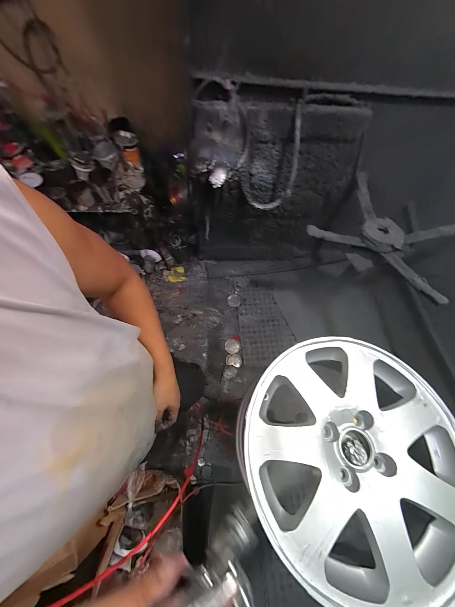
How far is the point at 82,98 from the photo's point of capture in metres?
1.03

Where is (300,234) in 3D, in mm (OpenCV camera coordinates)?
(479, -452, 1438)

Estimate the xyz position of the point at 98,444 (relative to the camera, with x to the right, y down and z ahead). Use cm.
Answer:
(-15.6, 17.0, 26.5)

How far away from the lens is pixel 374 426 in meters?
0.41

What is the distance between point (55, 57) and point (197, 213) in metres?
0.84

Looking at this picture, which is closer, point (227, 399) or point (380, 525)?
point (380, 525)

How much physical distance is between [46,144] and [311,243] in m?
1.63

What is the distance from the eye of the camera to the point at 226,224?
1.32 m

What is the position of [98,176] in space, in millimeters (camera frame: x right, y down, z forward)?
(-635, -625, 1078)

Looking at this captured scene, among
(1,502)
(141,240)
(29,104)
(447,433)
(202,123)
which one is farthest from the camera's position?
(141,240)

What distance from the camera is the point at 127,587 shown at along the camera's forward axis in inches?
7.03

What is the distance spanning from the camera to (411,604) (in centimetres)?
31.2

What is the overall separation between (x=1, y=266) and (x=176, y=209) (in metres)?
1.28

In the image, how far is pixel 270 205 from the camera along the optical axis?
1.05m

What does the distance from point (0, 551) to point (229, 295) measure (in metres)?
1.47

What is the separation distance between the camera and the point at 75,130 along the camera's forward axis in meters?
1.23

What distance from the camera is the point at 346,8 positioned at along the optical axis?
1.500ft

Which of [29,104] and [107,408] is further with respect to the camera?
[29,104]

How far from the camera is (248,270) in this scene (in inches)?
67.89

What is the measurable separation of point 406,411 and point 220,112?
1.06 meters

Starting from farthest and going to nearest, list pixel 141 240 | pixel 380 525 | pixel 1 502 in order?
1. pixel 141 240
2. pixel 380 525
3. pixel 1 502

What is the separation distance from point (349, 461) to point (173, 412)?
362mm
